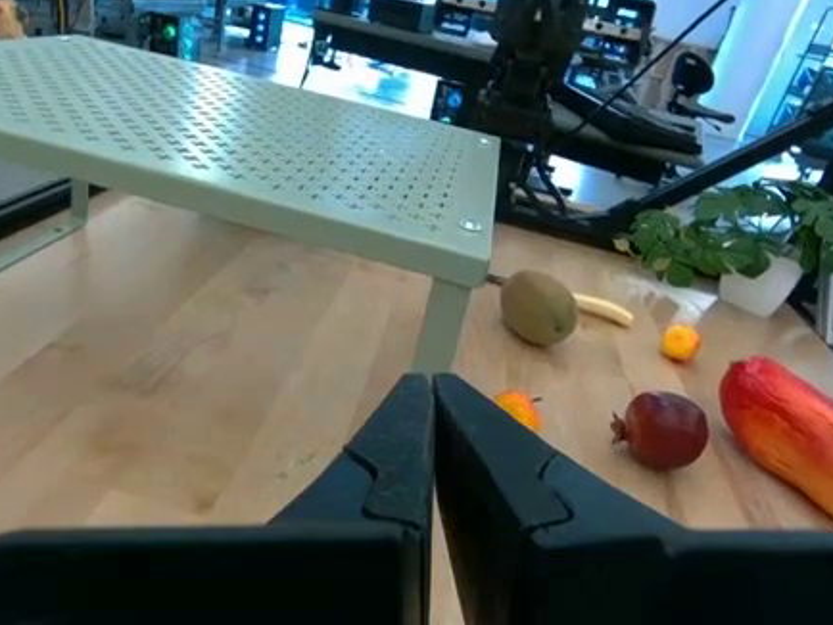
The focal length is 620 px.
what sideways move puts the gripper in line with the kiwi, in cm?
right by 11.8 cm

Measured only along the gripper's pointing direction, how far away from the fingertips is the mango at (801, 434), in cm?
22.5 cm

Relative to my gripper, is the mango at (801, 434) on the left or the right?
right

What's the image-vertical offset of the mango at (801, 434) from the gripper's line in the wrist camera, in cm?
down by 15.6 cm

